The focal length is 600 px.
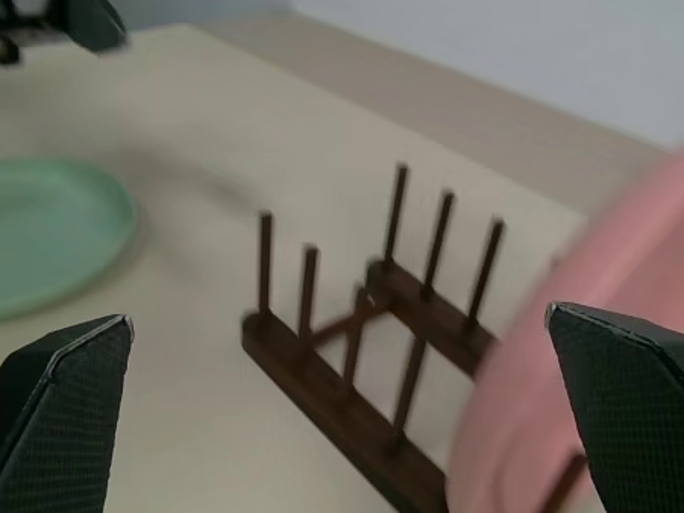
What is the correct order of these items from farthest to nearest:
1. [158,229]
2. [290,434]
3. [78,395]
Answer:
[158,229], [290,434], [78,395]

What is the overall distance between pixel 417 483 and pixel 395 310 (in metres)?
0.137

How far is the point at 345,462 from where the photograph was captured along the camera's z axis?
30.6cm

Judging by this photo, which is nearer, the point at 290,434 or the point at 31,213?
the point at 290,434

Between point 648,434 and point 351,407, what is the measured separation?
0.805 feet

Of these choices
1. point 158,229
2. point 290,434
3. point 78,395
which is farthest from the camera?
point 158,229

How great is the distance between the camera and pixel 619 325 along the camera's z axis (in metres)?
0.089

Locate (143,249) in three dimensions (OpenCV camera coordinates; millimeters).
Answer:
(-145, -5, 428)

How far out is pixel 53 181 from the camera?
48.5 centimetres

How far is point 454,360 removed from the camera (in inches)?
14.33

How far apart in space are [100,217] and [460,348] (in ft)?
0.943

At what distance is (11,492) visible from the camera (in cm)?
5.7

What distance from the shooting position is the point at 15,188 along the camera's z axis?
47.6 cm

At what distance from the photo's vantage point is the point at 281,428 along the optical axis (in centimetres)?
32.0

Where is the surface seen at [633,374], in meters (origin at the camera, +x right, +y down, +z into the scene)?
(0.039, 0.016, 0.082)

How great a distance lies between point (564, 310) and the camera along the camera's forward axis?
102 mm

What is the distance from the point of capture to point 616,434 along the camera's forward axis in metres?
0.085

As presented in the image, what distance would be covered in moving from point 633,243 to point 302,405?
8.36 inches

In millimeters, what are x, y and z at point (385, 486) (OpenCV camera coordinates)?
(21, 111, 285)

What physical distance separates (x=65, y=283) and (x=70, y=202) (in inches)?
4.89

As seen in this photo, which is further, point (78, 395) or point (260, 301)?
point (260, 301)

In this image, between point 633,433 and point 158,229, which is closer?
point 633,433

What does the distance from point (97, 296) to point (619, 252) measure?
0.328 m
